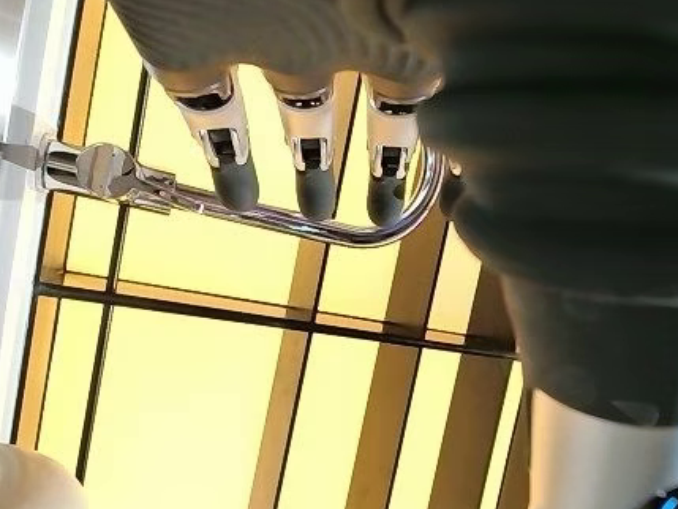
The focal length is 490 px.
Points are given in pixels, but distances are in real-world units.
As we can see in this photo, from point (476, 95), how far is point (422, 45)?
0.011 meters

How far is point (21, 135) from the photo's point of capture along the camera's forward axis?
50.2cm

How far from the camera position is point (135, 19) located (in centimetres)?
9.3

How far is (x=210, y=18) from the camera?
0.291 ft

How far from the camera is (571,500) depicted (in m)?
0.068

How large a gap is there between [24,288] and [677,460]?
59.5 cm

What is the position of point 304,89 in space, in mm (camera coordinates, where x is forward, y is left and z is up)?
(151, 10, 47)

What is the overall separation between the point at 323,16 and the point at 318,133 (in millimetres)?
94

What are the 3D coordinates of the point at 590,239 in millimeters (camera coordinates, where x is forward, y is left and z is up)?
(58, -29, 2)

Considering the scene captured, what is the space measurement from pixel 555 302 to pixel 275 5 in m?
0.060

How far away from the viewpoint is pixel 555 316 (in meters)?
0.064

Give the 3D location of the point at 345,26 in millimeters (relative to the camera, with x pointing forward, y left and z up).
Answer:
(85, -1, 36)

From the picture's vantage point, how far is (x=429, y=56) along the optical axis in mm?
66

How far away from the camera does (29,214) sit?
1.711 ft

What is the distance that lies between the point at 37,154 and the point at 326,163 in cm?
42.0

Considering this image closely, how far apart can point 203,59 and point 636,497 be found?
0.105 metres

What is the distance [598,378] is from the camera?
0.203ft

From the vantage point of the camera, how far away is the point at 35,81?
0.519m
